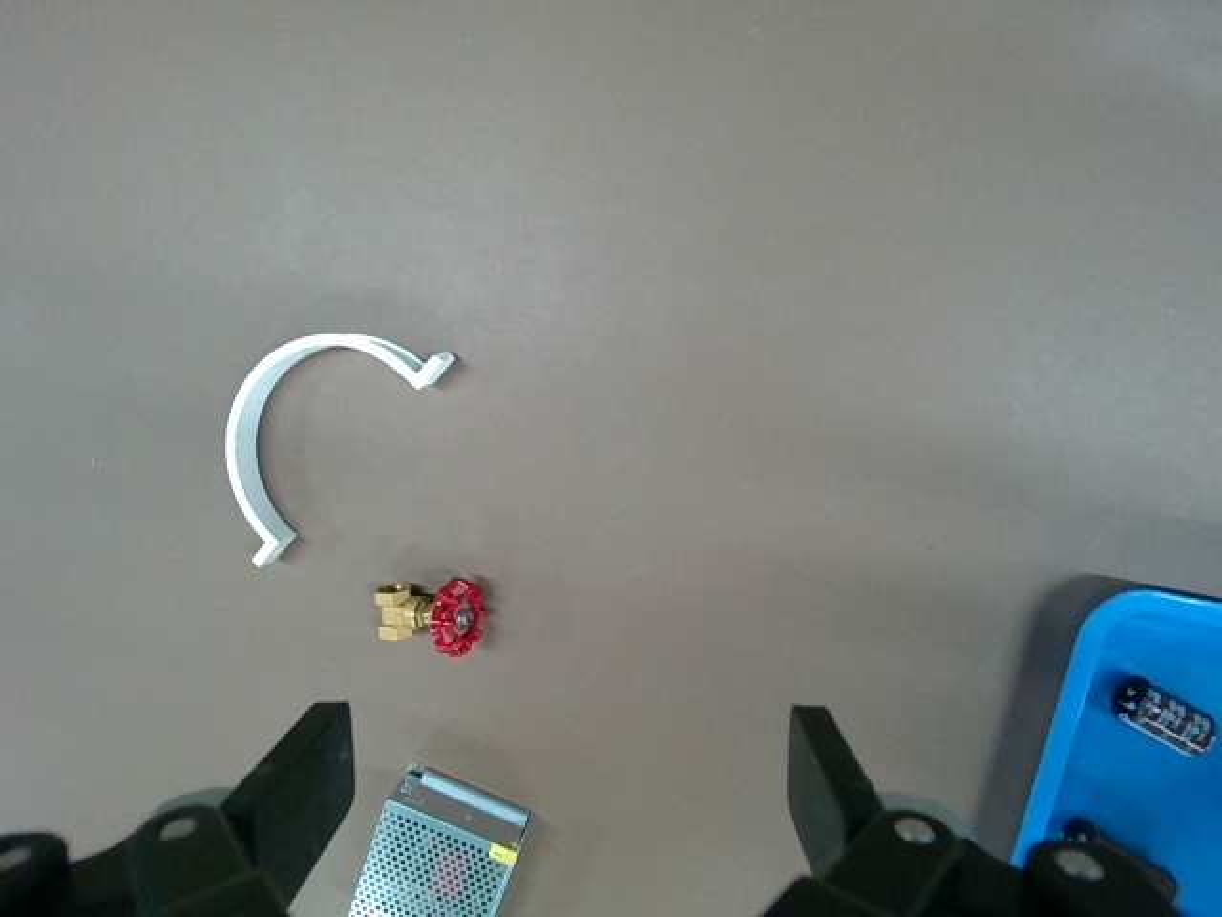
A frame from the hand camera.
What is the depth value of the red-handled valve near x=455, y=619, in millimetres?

479 mm.

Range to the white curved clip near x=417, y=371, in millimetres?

475 mm.

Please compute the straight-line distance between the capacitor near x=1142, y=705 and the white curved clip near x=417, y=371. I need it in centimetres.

48.9 cm.

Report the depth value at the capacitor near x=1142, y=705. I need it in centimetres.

43.9 cm.

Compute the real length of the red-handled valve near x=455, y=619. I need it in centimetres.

5.0 cm.

